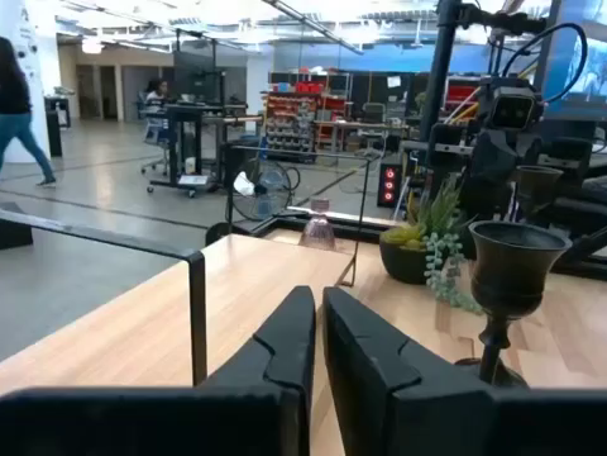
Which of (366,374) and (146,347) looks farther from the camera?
(146,347)

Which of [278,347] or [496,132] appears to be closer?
[278,347]

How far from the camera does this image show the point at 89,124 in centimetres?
490.0

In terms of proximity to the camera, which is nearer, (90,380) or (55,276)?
(90,380)

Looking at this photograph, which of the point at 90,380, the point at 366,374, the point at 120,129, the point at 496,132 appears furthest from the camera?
the point at 120,129

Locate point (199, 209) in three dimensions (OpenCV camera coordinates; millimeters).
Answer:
(-845, -147, 3265)

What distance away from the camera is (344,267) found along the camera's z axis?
0.521 meters

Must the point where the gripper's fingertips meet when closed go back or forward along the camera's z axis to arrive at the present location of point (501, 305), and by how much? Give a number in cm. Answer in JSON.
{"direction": "forward", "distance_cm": 21.5}

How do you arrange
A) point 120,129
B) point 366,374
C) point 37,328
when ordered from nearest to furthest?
point 366,374 → point 37,328 → point 120,129

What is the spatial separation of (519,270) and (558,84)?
0.881 m

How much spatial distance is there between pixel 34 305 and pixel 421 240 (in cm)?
202.1

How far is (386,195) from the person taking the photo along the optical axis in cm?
339.1

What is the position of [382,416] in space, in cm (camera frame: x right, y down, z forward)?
(1.2, 2.9, 6.4)

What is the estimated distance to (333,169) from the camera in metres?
4.119

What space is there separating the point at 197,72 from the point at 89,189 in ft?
4.734

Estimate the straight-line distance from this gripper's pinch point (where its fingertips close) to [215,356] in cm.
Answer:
25.0

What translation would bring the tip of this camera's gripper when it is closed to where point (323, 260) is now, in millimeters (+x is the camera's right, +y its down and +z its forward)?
(21, 23, 435)

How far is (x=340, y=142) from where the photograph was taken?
4.292m

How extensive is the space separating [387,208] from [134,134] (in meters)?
3.215

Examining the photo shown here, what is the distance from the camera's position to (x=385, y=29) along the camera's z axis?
14.261 feet

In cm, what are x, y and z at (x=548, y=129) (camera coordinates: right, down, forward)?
(65.7, -26.4, 113.4)

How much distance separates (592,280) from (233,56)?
4.331 metres

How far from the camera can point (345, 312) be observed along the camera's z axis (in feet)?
0.290

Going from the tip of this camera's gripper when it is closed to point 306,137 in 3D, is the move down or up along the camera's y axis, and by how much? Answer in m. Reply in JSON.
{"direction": "up", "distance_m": 0.860}

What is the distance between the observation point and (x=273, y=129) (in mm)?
3779

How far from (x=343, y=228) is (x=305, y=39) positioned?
4.078 m

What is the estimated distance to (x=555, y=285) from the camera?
27.45 inches
